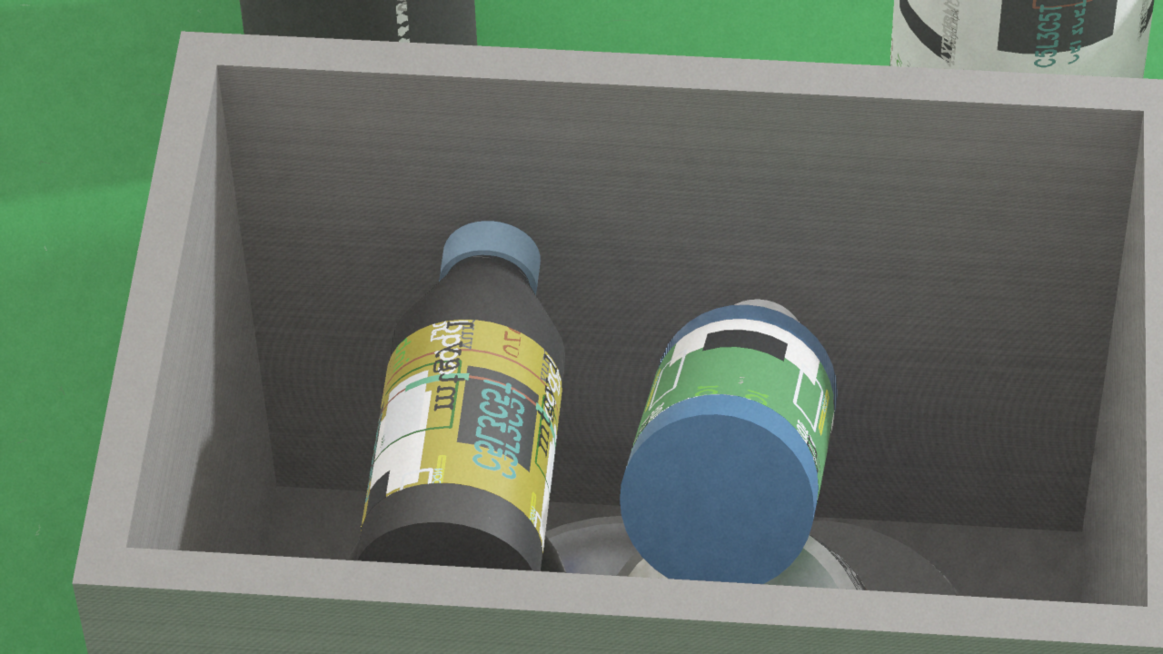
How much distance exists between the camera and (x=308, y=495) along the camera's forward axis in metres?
1.32

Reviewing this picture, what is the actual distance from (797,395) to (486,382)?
0.09 m

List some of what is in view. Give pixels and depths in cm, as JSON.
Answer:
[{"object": "bottle", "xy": [730, 447], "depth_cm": 108.8}]

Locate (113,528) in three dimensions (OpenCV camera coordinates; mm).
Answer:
(-127, 55, 1044)

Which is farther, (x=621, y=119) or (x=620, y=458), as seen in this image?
(x=620, y=458)

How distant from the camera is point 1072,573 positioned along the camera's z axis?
129.0 centimetres

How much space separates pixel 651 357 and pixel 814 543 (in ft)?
0.39

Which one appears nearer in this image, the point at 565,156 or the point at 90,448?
the point at 565,156

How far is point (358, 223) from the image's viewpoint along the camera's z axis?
120.1 cm

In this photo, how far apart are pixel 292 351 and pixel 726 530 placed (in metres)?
0.21

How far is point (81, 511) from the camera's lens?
1.32 m

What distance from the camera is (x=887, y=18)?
144.9 centimetres

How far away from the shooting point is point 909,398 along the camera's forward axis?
4.097ft

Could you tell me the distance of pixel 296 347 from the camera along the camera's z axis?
125.5 centimetres

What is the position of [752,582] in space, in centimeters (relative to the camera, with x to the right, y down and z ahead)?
(4.9, 7.3, 110.2)

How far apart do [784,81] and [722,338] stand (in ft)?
0.26

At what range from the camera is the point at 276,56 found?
1148 millimetres
